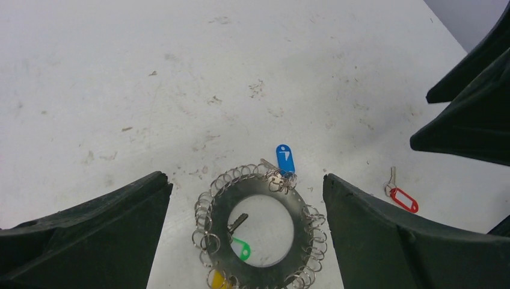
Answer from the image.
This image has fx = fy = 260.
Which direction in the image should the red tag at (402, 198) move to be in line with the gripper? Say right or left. left
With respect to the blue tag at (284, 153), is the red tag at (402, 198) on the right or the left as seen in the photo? right
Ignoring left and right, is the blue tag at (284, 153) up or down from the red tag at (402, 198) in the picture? up
